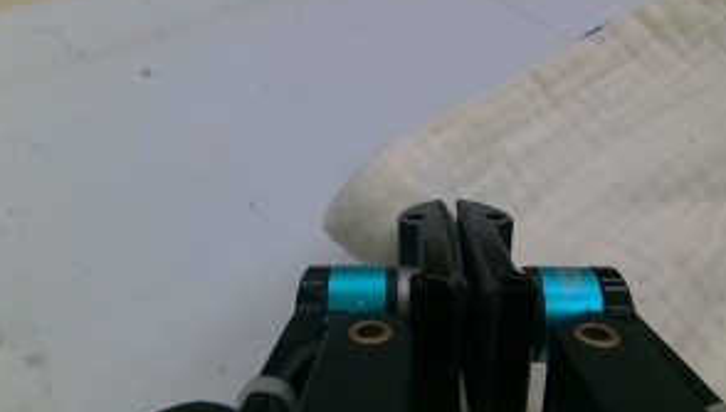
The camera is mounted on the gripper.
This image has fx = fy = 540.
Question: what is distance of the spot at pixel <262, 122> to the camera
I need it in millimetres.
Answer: ~241 mm.

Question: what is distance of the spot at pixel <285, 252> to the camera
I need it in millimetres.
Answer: ~195 mm.

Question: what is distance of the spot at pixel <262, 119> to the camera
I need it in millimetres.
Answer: ~242 mm.

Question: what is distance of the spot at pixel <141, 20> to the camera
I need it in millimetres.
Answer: ~292 mm.

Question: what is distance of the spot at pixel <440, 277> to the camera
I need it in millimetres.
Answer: ~81 mm.

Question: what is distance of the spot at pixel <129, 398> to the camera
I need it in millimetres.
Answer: ~161 mm.

